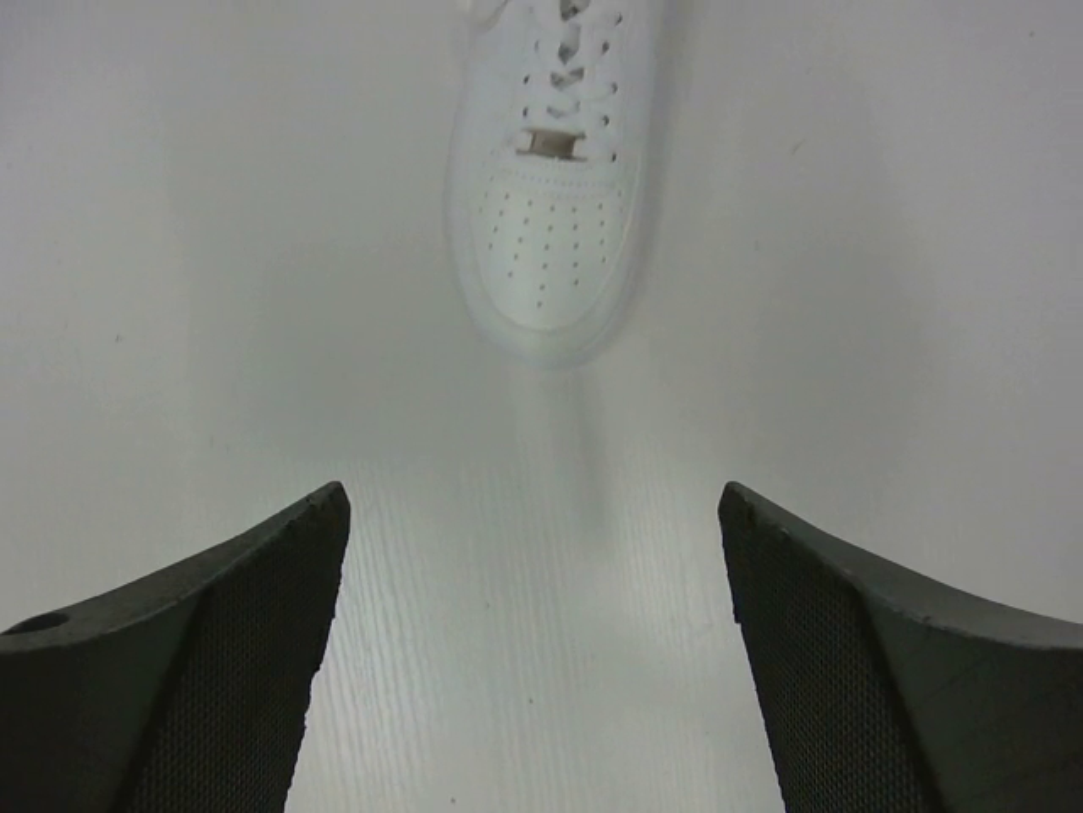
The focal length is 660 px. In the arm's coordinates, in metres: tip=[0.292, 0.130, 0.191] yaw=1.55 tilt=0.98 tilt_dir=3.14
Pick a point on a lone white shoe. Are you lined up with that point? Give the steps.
Lone white shoe: at (555, 221)
Going straight down, the gripper lands at: (547, 490)
Error right in the picture: about 0.006 m
Error up in the picture: about 0.113 m
Picture right, in the arm's axes = (cos(yaw), sin(yaw)) = (cos(1.55), sin(1.55)) = (0.021, 1.000)
Picture up, in the arm's axes = (-sin(yaw), cos(yaw)) = (-1.000, 0.021)
Move = error right * picture right + error up * picture up = 0.006 * (0.021, 1.000) + 0.113 * (-1.000, 0.021) = (-0.113, 0.008) m
Target = tip + move = (0.292, 0.130) + (-0.113, 0.008) = (0.179, 0.138) m
Length of the move = sqrt((-0.113)^2 + 0.008^2) = 0.113 m
Lined up (within 0.02 m)? 0.113 >= 0.02, so no
